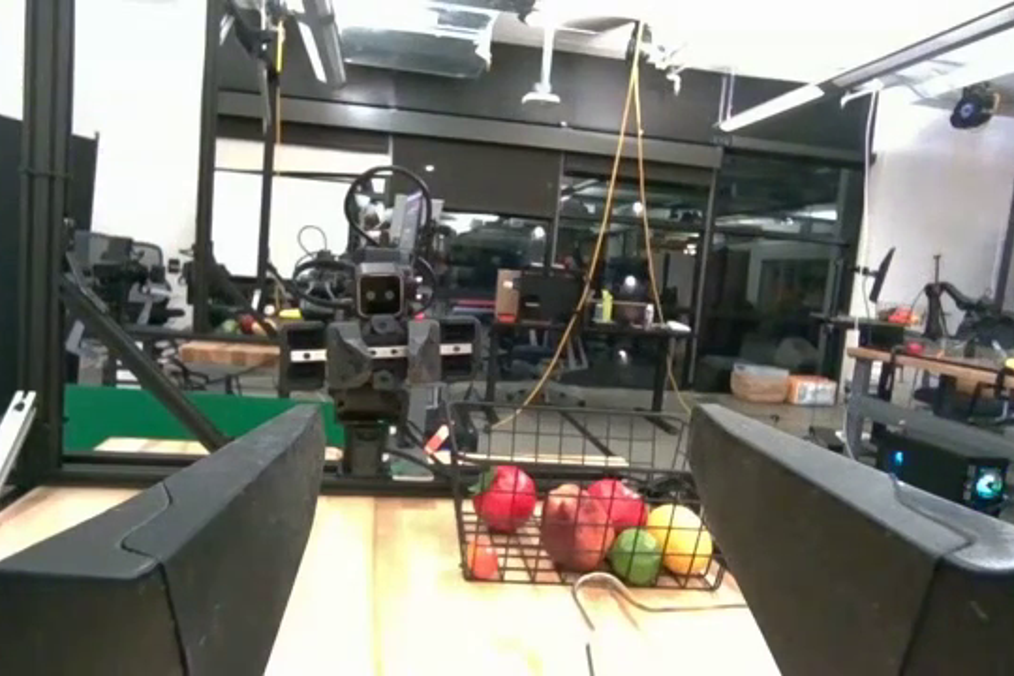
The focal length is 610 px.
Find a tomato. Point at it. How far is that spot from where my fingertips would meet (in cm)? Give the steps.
Where the fingertips would meet: pixel (524, 435), depth ≈ 10.9 cm
Tomato: pixel (507, 498), depth ≈ 64.1 cm
Forward = object depth - fingertip depth = 64.1 - 10.9 = 53.2 cm
Right of the fingertips ≈ 3.5 cm
Down from the fingertips ≈ 15.7 cm
Straight-line distance = sqrt(forward^2 + right^2 + down^2) = sqrt(53.2^2 + 3.5^2 + 15.7^2) = 55.6 cm
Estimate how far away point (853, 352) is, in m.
3.512
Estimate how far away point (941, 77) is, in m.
4.419
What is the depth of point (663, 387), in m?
4.722
